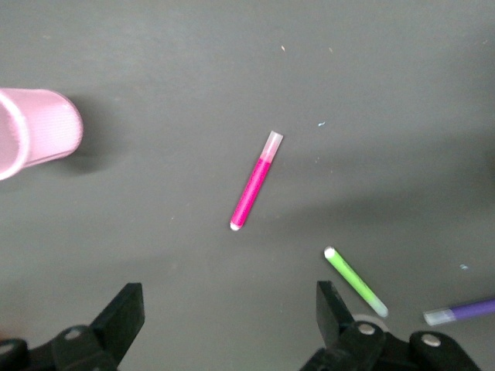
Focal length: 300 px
Were the pink cup moved across to the gripper's other side, would it appear left of the gripper in the image? -> no
Would you agree or disagree that, from the camera's view, the pink cup is not on the gripper's left? -> disagree
